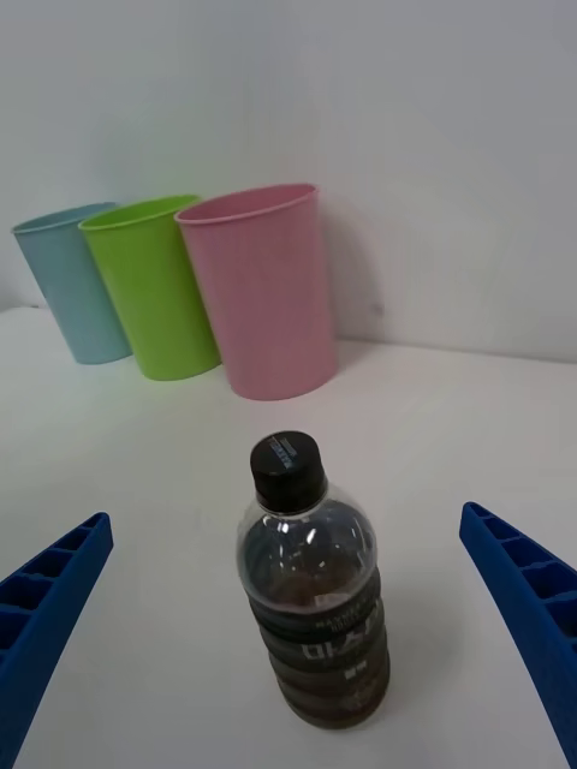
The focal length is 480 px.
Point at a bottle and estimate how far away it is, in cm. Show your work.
Location: (310, 590)
Endpoints: (244, 588), (379, 572)
Span in pixels = √((379 - 244)² + (588 - 572)²) = 136 px
Real span ≈ 6.4 cm
Distance = focal length × real span / span in pixels = 480 × 6.4 / 136 = 22.6 cm
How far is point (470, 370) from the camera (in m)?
0.564
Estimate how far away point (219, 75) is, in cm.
57.1
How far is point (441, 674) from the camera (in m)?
0.283
